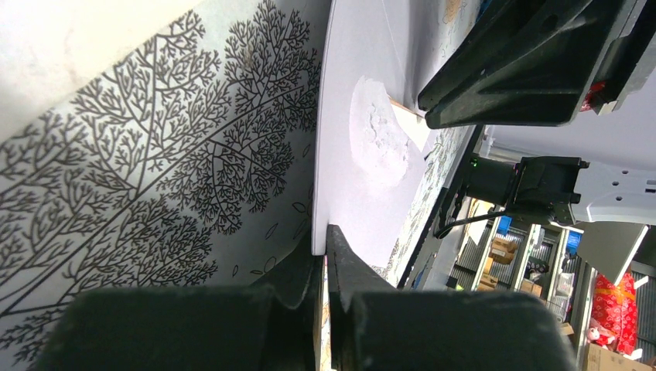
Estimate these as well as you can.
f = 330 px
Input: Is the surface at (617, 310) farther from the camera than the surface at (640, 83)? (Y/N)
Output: Y
